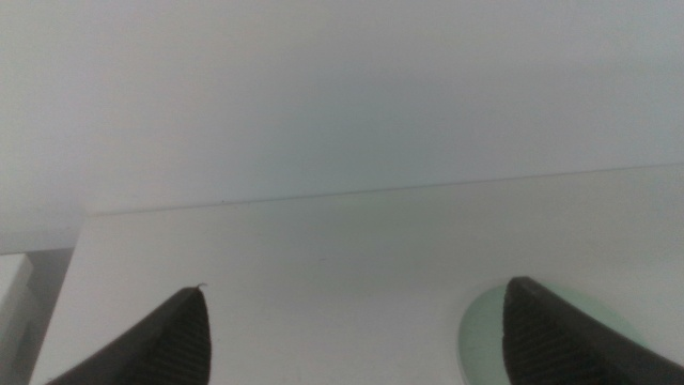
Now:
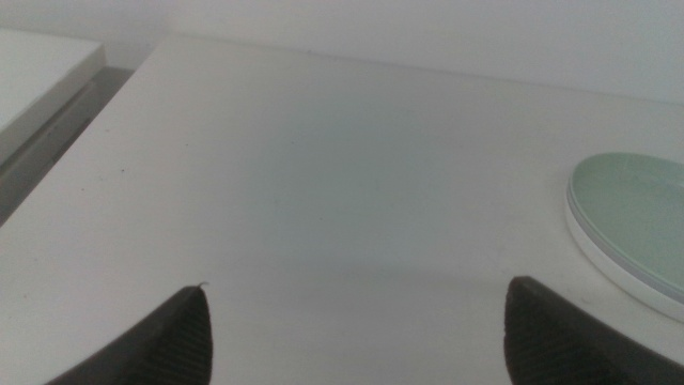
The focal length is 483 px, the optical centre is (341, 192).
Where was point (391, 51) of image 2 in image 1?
[303, 188]
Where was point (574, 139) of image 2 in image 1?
[470, 250]
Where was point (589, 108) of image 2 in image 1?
[482, 202]
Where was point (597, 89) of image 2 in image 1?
[489, 174]
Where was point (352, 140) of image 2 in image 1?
[278, 317]
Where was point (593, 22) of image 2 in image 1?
[471, 131]
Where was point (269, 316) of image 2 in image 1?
out of view
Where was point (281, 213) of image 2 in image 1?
out of view
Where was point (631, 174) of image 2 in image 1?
hidden
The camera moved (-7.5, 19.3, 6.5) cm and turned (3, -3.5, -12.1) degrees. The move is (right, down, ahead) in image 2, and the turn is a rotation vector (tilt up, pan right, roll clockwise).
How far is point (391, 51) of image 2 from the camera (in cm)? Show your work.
Same point in image 1: (303, 188)
Lens distortion: small
Corrected for the turn = (303, 188) rotated by (-3, 3.5, 12.1) degrees = (331, 208)
Disparity in y = 208 - 51 = 157 px
Pixels from centre = 208 - 192 = 16 px
Depth = (focal length · move down - pixels from centre · move ahead) / disparity = (483 · 19.3 - 16 · 6.5) / 157 = (9321.9 - 104) / 157 = 9217.9 / 157 = 58.7 cm
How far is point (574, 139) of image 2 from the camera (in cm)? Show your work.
Same point in image 1: (470, 250)
Lens distortion: small
Corrected for the turn = (470, 250) rotated by (-3, 3.5, 12.1) degrees = (485, 307)
Disparity in y = 307 - 139 = 168 px
Pixels from centre = 307 - 192 = 115 px
Depth = (focal length · move down - pixels from centre · move ahead) / disparity = (483 · 19.3 - 115 · 6.5) / 168 = (9321.9 - 747.5) / 168 = 8574.4 / 168 = 51.0 cm
